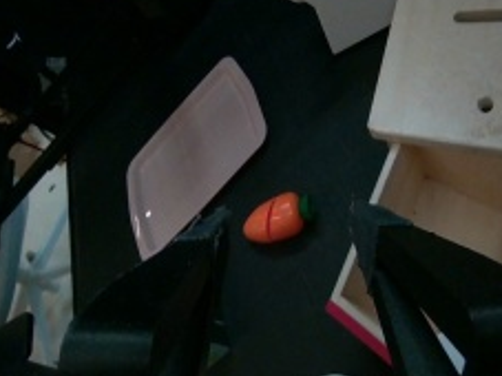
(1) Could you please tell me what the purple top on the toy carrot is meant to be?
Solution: The top of the toy carrot is actually green, not purple, and it looks like the carrot's leafy end.
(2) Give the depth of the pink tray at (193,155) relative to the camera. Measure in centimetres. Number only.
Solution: 48.9
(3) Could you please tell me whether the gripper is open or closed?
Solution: The gripper is open, with a clear gap between its two fingers.
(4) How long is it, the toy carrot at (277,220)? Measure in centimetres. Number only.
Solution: 7.5
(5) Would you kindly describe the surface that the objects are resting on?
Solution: The objects are resting on a dark, nearly black surface.
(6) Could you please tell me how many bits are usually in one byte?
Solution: Eight bits
